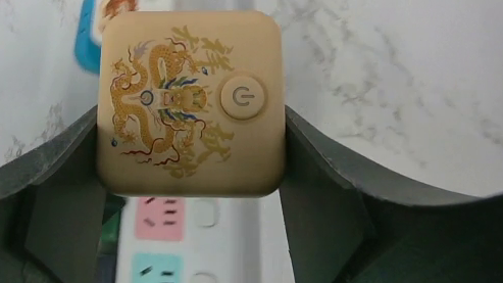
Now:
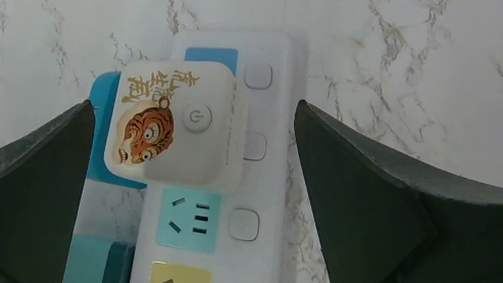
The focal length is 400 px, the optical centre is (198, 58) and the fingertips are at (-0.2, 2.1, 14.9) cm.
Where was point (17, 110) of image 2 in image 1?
[31, 52]
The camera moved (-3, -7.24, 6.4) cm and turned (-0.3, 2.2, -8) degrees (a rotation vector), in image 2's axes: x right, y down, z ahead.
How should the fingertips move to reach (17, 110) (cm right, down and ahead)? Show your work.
In image 1: (31, 52)
Lens distortion: small
Without the rotation = (31, 52) rotated by (0.3, -2.2, 8) degrees = (15, 25)
Shift in y = 25 - 110 = -85 px
Pixels from centre = 25 - 58 = -33 px
Depth = (focal length * move down - pixels from centre * move ahead) / shift = (400 * (-7.24) - (-33) * 6.4) / (-85) = (-2896 - (-211.2)) / (-85) = -2684.8 / (-85) = 31.6 cm
Right of the camera = (x - centre x) * depth / focal length = (17 - 198) * 31.6 / 400 = -14.3 cm
Down from the camera = (y - centre y) * depth / focal length = (110 - 58) * 31.6 / 400 = 4.1 cm
Offset = (right, down, depth) - fingertips = (-14.3, 4.1, 31.6) - (-0.2, 2.1, 14.9) = (-14.1, 2.0, 16.7) cm
Between the fingers? no
